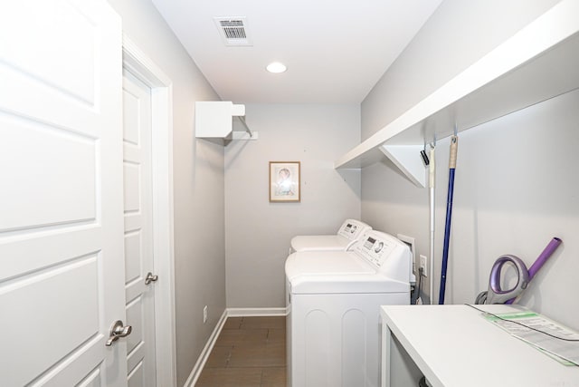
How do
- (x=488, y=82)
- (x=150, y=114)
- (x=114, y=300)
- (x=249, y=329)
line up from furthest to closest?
1. (x=249, y=329)
2. (x=150, y=114)
3. (x=114, y=300)
4. (x=488, y=82)

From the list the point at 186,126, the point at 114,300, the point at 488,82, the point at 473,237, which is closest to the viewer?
the point at 488,82

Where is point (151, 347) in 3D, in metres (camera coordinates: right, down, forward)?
(-0.85, 0.95, 1.59)

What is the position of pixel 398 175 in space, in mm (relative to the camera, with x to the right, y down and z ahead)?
(859, -143, 2041)

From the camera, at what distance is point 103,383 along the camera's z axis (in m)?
0.93

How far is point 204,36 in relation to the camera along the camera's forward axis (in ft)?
5.57

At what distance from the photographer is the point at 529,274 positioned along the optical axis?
0.90m

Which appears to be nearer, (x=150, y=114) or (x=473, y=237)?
(x=473, y=237)

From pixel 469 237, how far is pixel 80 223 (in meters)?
1.58

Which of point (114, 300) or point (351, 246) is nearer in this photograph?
point (114, 300)

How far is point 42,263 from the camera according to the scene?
696 millimetres

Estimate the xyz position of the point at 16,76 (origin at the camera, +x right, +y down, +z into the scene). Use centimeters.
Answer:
(-66, -28, 63)

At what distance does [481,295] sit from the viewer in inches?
42.7

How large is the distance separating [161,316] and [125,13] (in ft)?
5.40

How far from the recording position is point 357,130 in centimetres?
304

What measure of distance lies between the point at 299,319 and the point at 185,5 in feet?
6.02

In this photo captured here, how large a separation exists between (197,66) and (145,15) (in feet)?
2.54

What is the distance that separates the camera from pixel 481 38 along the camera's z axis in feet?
3.67

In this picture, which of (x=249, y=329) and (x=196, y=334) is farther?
(x=249, y=329)

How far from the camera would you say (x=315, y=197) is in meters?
3.04

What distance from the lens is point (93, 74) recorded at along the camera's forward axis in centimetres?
87

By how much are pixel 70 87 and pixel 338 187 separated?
2.60 m

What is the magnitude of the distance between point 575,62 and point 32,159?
1.36 meters
